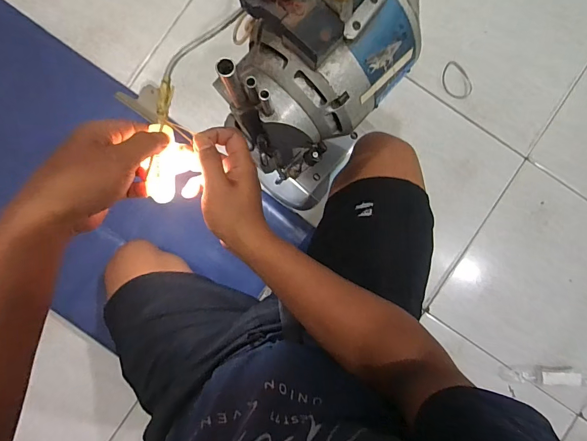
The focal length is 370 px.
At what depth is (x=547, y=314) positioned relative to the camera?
2.516ft

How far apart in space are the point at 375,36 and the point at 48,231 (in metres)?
0.325

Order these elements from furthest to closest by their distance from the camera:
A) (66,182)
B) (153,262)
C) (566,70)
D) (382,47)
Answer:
(566,70)
(153,262)
(382,47)
(66,182)

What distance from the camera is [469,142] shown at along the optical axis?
2.516 feet

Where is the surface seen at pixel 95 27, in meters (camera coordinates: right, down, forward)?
(-0.421, -0.413, 0.819)

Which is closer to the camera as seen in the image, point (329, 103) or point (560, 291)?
point (329, 103)

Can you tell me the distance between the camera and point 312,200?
79.4 centimetres

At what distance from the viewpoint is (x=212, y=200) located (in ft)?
1.196

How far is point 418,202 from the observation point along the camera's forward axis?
528 mm

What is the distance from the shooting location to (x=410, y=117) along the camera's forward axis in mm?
780

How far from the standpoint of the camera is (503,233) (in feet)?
2.524

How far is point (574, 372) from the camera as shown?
74.3cm

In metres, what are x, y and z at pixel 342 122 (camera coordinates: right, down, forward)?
(0.052, -0.103, 0.384)

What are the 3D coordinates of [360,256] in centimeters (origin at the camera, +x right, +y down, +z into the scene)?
(10.2, 5.5, 54.5)

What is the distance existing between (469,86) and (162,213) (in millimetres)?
715

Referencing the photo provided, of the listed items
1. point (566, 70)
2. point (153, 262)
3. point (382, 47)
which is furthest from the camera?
point (566, 70)

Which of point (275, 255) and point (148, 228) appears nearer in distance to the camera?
point (275, 255)

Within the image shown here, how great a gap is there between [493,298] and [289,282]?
0.605 meters

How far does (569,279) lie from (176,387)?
2.687 feet

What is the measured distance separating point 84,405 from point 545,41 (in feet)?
4.097

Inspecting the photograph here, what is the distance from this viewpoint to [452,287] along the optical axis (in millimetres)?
773

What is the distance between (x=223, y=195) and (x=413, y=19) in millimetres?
261
